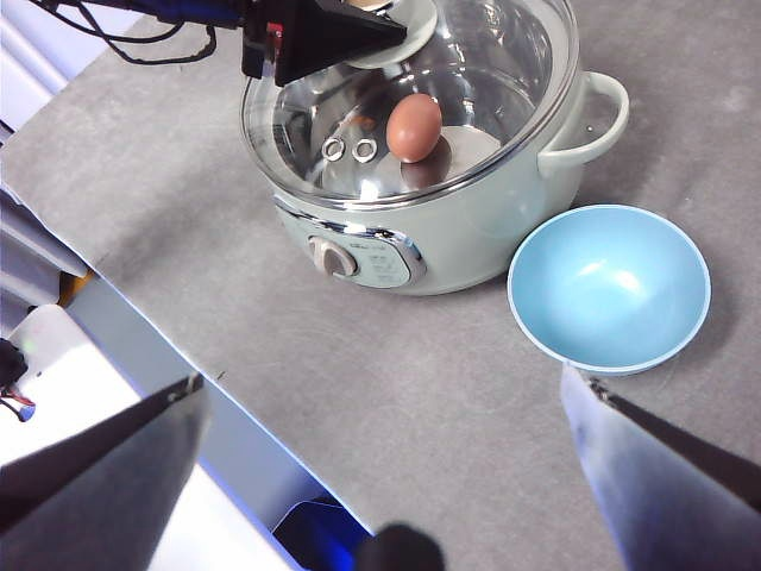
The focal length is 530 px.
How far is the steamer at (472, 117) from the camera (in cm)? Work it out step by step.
True size ~ 22.1 cm
Edge pixels: (289, 228), (578, 54)
Size in the image = sqrt((578 - 289)**2 + (228 - 54)**2) = 337 px
Depth = focal length * true size / size in the image = 530 * 22.1 / 337 = 34.8 cm
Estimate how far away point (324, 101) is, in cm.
44.5
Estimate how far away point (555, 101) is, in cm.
32.3
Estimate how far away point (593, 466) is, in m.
0.119
